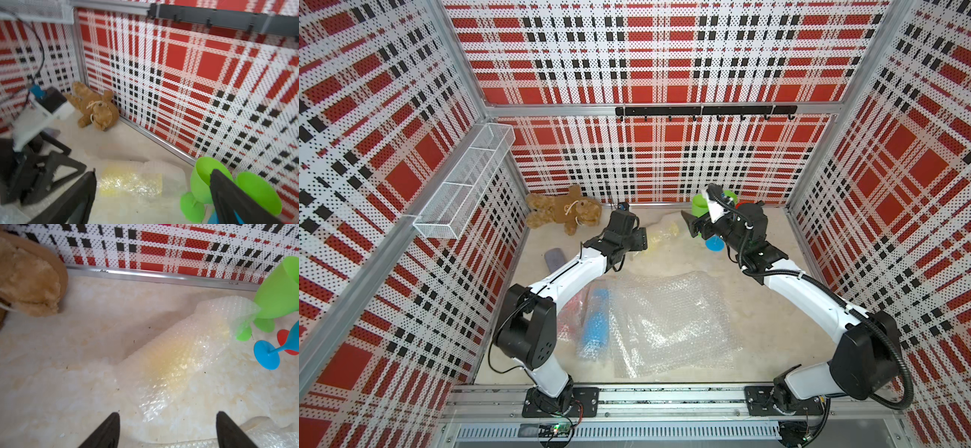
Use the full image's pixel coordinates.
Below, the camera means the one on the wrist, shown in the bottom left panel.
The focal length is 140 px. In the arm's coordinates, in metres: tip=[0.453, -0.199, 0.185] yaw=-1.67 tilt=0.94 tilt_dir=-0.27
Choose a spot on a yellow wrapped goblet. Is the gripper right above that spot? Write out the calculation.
Yellow wrapped goblet: at (176, 357)
Where the gripper would land: (150, 416)
Offset right in the image ≈ 0.035 m
Offset up in the image ≈ 0.078 m
Image right, in the arm's axes = (cos(yaw), sin(yaw)) = (cos(-1.67), sin(-1.67)) = (-0.099, -0.995)
Image up, in the arm's axes = (-sin(yaw), cos(yaw)) = (0.995, -0.099)
Move = offset right · image right + offset up · image up = 0.035 · (-0.099, -0.995) + 0.078 · (0.995, -0.099) = (0.074, -0.043) m
Target = tip + move = (0.453, -0.199) + (0.074, -0.043) = (0.527, -0.242) m
Length of the move = √(0.074² + (-0.043)²) = 0.086 m
Lined up (within 0.02 m)? 0.086 ≥ 0.02, so no
